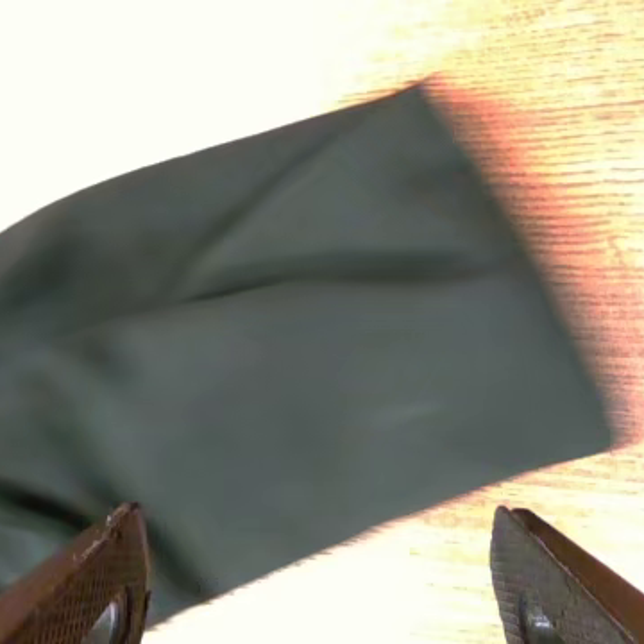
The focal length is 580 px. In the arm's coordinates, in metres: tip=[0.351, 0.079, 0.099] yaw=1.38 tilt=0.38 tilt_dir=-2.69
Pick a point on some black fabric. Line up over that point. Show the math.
Black fabric: pixel (249, 346)
Where the gripper would land: (408, 383)
Gap right in the image ≈ -0.059 m
Gap up in the image ≈ 0.010 m
Image right, in the arm's axes = (cos(yaw), sin(yaw)) = (cos(1.38), sin(1.38)) = (0.190, 0.982)
Image up, in the arm's axes = (-sin(yaw), cos(yaw)) = (-0.982, 0.190)
Move = gap right · image right + gap up · image up = -0.059 · (0.190, 0.982) + 0.010 · (-0.982, 0.190) = (-0.021, -0.056) m
Target = tip + move = (0.351, 0.079) + (-0.021, -0.056) = (0.330, 0.023) m
Length of the move = √((-0.021)² + (-0.056)²) = 0.060 m
Already lined up (within 0.02 m)? 0.060 ≥ 0.02, so no
